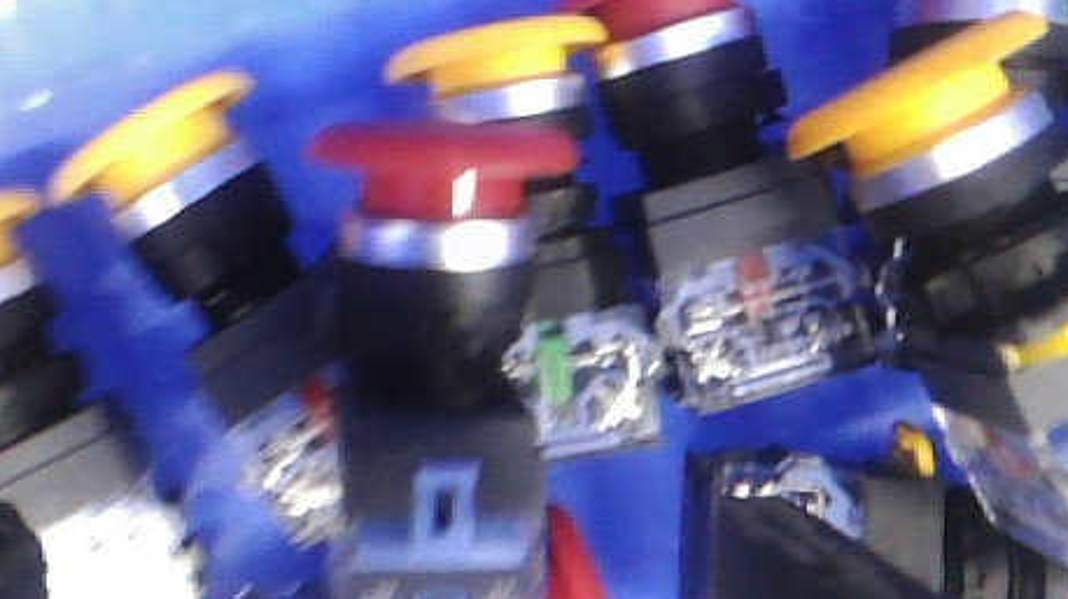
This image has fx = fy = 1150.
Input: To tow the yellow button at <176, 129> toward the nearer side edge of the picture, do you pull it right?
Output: No
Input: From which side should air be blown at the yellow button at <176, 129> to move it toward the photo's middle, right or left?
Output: Left
